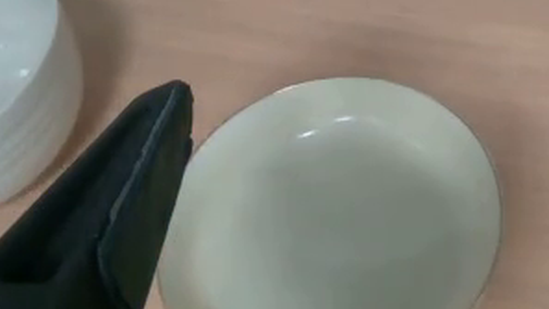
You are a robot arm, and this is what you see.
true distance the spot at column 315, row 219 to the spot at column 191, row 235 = 5.8 centimetres.
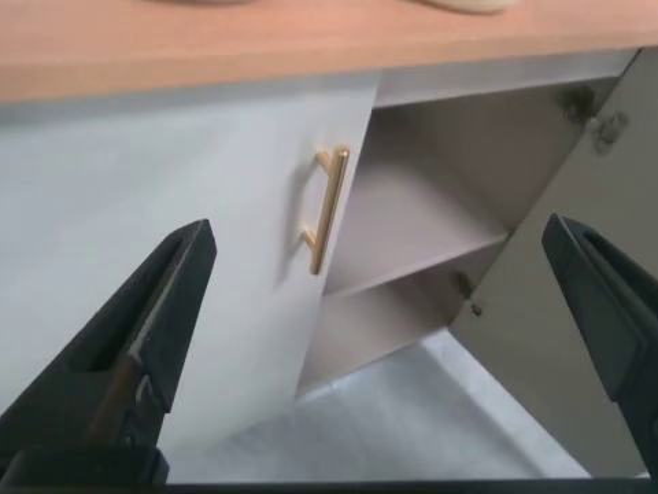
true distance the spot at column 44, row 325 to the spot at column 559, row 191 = 63.0 centimetres.
